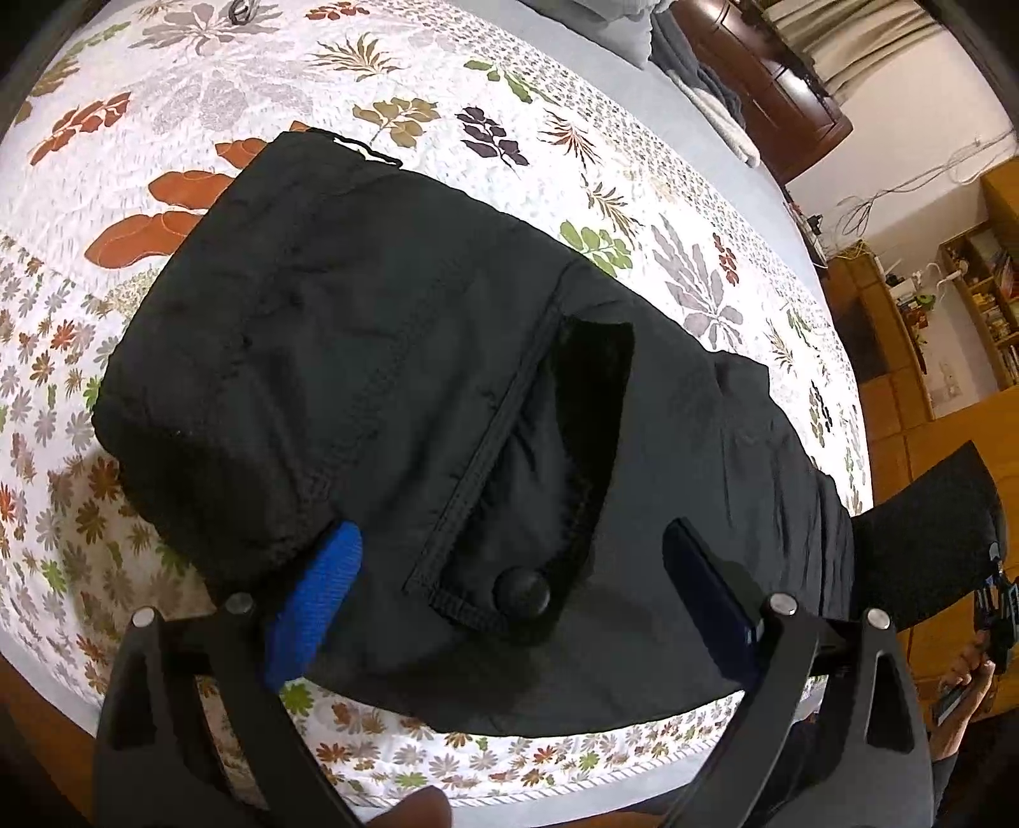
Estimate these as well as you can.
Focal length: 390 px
| the buttoned pocket @ (523, 588) width | 4.7 cm |
| the buttoned pocket @ (523, 588) depth value | 12.2 cm |
